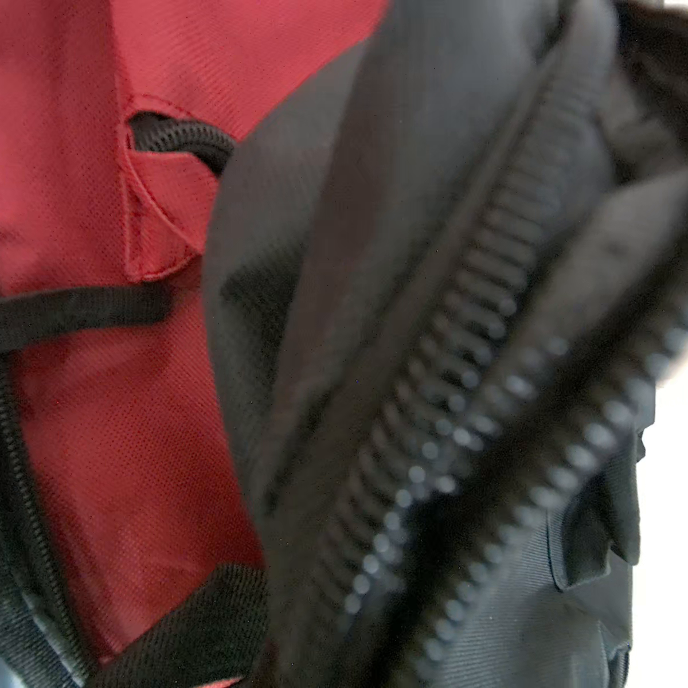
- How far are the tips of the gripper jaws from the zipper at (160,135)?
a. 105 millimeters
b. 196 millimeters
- a
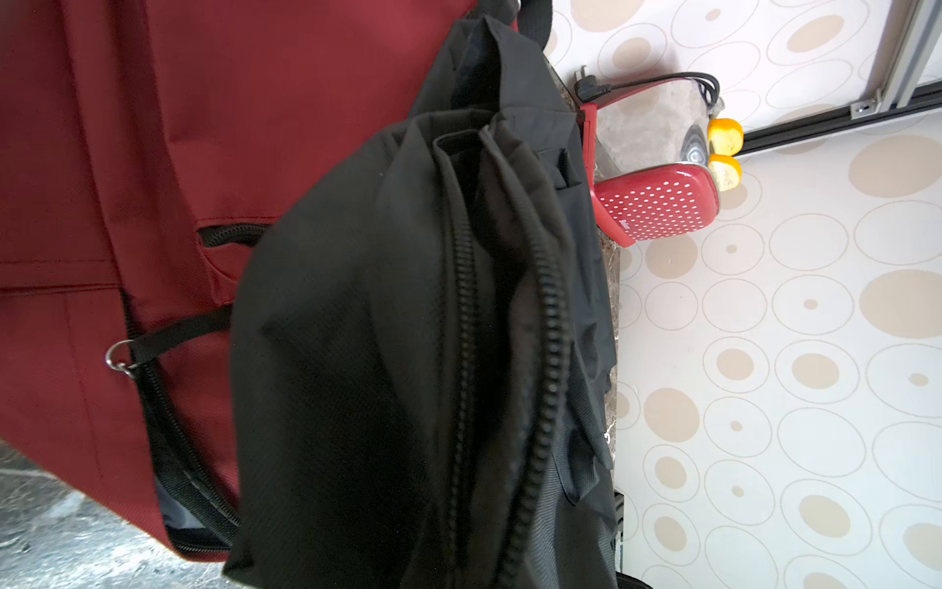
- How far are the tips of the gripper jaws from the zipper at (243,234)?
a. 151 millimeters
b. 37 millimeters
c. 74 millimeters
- a
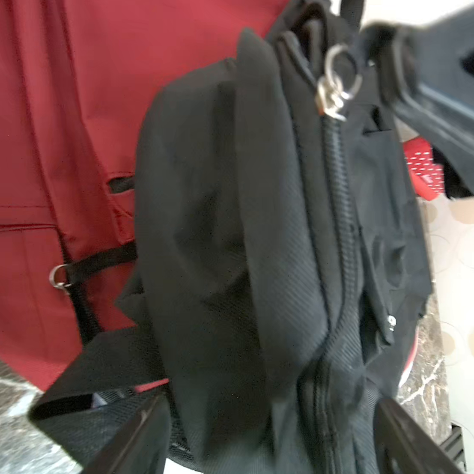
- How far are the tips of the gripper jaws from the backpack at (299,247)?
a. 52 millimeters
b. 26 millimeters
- a
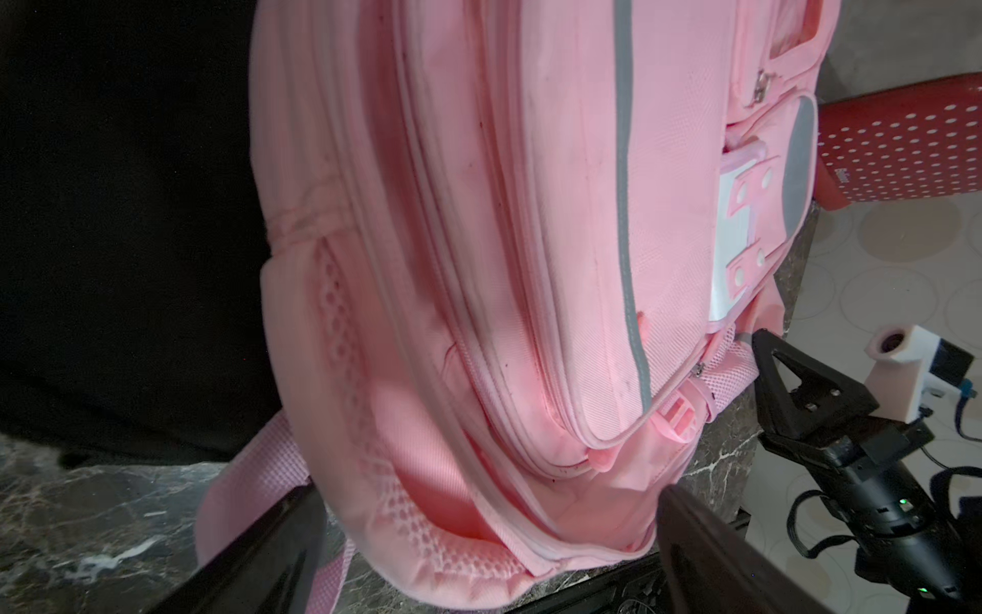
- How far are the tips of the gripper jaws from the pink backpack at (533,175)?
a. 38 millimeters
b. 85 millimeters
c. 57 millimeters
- b
